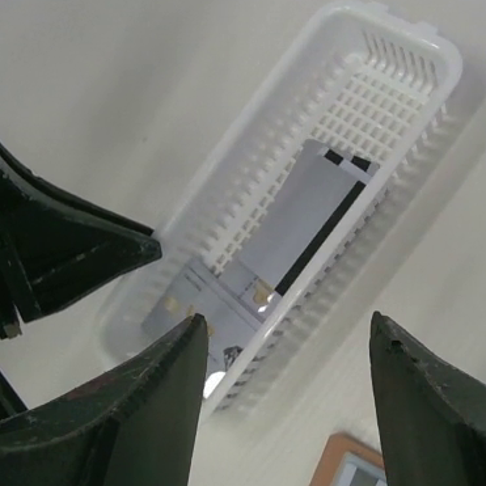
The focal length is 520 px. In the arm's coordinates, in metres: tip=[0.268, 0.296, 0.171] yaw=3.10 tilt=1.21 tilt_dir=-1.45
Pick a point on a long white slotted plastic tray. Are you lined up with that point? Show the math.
Long white slotted plastic tray: at (363, 83)
Going straight down, the gripper lands at: (399, 371)
Gap right in the picture ≈ -0.012 m
Gap up in the picture ≈ 0.185 m
Picture right, in the arm's axes = (cos(yaw), sin(yaw)) = (cos(3.10), sin(3.10)) = (-0.999, 0.042)
Picture up, in the arm's axes = (-sin(yaw), cos(yaw)) = (-0.042, -0.999)
Move = gap right × picture right + gap up × picture up = -0.012 × (-0.999, 0.042) + 0.185 × (-0.042, -0.999) = (0.004, -0.185) m
Target = tip + move = (0.268, 0.296) + (0.004, -0.185) = (0.272, 0.111) m
Length of the move = √(0.004² + (-0.185)²) = 0.185 m
Lined up (within 0.02 m)? 0.185 ≥ 0.02, so no
